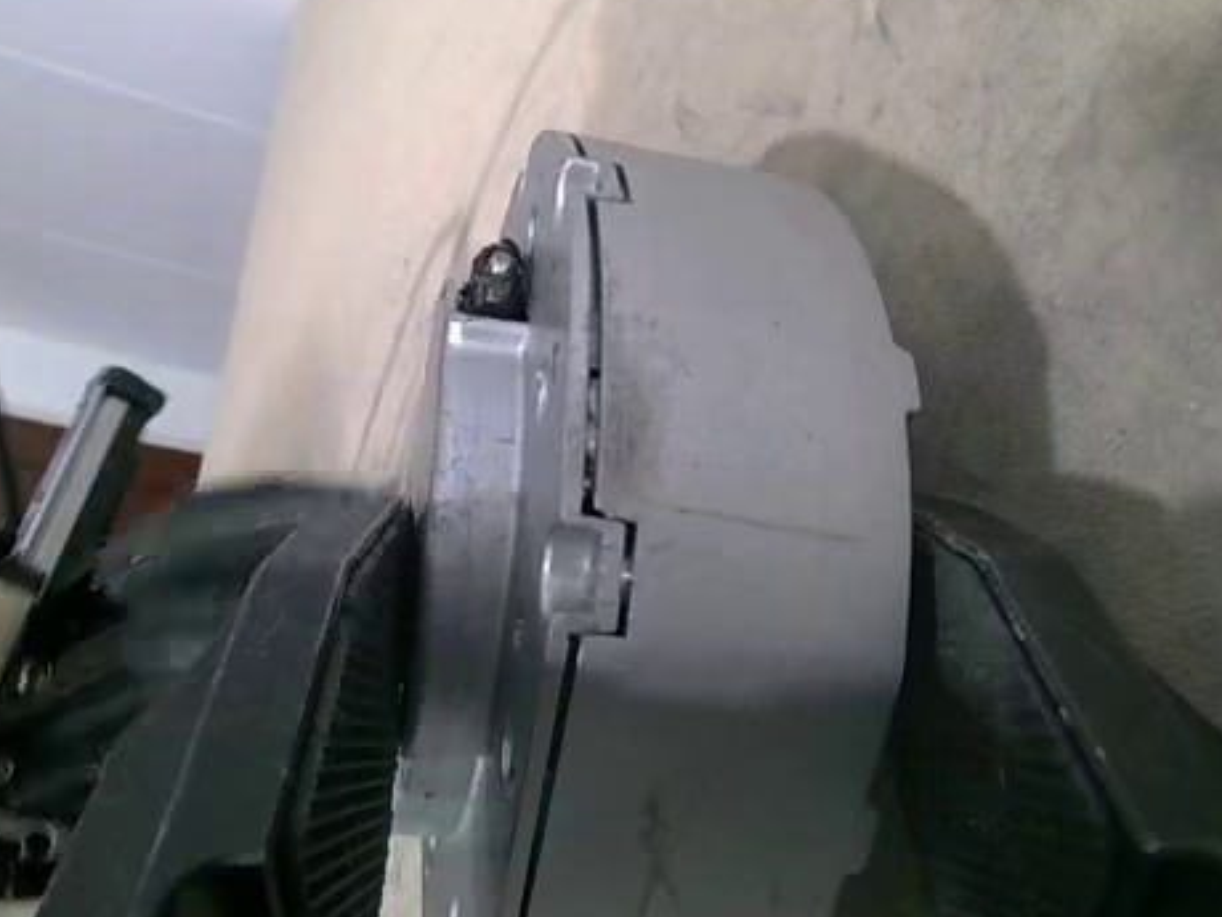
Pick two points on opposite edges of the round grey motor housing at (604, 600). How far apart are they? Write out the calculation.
True span ≈ 3.8 cm
Endpoints: (422, 586), (904, 623)
Span in the image = √((904 - 422)² + (623 - 586)²) = 483 px
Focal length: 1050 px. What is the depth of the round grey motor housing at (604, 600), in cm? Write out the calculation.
Depth = focal length × true span / span in the image = 1050 × 3.8 / 483 = 8.3 cm
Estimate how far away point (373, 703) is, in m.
0.079
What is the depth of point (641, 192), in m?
0.094
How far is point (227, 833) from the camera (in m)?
0.061
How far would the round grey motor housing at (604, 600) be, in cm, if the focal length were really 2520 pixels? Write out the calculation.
Depth = focal length × true span / span in the image = 2520 × 3.8 / 483 = 19.8 cm
